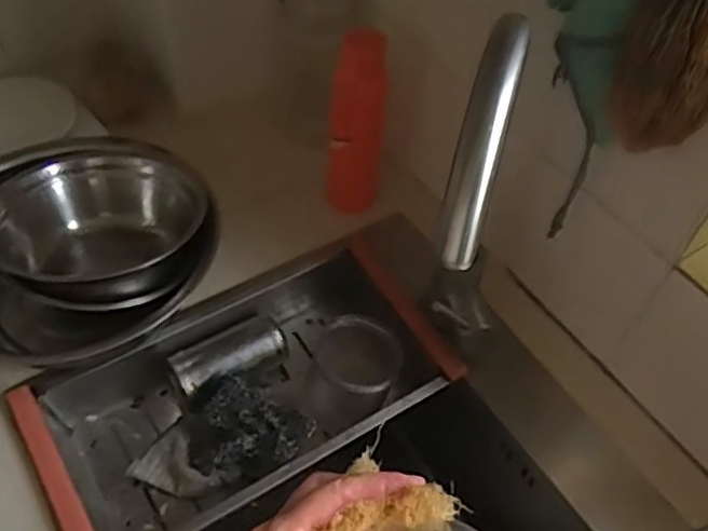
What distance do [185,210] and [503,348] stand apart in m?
0.332

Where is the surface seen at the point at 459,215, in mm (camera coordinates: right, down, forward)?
(54, -26, 365)

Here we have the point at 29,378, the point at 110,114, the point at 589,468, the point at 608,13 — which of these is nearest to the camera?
the point at 608,13

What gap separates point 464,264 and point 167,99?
63.8cm

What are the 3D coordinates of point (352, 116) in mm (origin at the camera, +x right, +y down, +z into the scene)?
(-2, -151, 713)

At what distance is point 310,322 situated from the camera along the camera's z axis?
0.775 meters

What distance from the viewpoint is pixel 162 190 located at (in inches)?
27.07

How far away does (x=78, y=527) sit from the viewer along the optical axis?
1.832 ft

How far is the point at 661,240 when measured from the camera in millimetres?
570

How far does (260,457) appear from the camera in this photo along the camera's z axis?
632 mm

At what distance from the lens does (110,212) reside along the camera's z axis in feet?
2.374

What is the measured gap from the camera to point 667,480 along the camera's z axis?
66.6 cm

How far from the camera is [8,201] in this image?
68.1cm

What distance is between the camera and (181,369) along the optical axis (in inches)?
26.53

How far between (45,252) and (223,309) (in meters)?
0.185

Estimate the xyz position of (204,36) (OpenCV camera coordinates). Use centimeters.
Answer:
(-18.7, -28.6, 87.9)

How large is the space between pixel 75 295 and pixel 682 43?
506 millimetres

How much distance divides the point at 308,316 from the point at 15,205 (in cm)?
31.5

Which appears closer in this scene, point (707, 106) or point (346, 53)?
point (707, 106)

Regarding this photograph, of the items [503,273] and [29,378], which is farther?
[503,273]

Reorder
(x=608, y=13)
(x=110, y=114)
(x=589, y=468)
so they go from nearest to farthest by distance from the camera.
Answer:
1. (x=608, y=13)
2. (x=589, y=468)
3. (x=110, y=114)

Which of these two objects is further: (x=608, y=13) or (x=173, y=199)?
(x=173, y=199)

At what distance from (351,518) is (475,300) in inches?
13.12
